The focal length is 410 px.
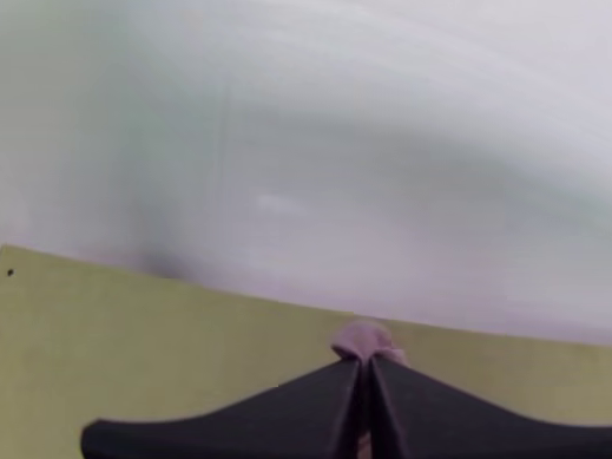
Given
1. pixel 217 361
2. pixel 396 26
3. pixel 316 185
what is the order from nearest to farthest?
pixel 396 26
pixel 217 361
pixel 316 185

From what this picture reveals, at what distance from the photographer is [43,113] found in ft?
0.87

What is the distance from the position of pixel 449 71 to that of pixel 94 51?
0.23 m

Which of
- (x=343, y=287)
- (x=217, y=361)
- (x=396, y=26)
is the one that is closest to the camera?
(x=396, y=26)

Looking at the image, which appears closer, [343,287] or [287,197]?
[287,197]

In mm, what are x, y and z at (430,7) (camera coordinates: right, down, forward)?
(66, -128, 199)

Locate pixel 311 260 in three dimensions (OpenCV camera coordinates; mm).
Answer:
(6, 31, 411)

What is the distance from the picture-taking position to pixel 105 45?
226 millimetres

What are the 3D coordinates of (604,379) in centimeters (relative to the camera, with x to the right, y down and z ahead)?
(31.7, 15.9, 32.9)

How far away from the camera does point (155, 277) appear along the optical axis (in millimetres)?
314

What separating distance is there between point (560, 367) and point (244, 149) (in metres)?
0.36

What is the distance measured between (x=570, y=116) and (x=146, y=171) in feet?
1.10

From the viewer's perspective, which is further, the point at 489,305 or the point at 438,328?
the point at 489,305

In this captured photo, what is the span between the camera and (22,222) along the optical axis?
376 mm

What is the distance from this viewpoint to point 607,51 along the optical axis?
0.19 m

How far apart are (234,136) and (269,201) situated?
0.07 metres

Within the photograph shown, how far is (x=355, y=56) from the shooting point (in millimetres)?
231

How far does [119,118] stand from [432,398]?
0.961 feet

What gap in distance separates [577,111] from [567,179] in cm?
7.6

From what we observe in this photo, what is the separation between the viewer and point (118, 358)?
10.61 inches

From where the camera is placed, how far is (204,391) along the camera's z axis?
26.9 cm

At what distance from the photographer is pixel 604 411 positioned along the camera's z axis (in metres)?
0.30

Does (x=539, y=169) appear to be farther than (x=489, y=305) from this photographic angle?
No
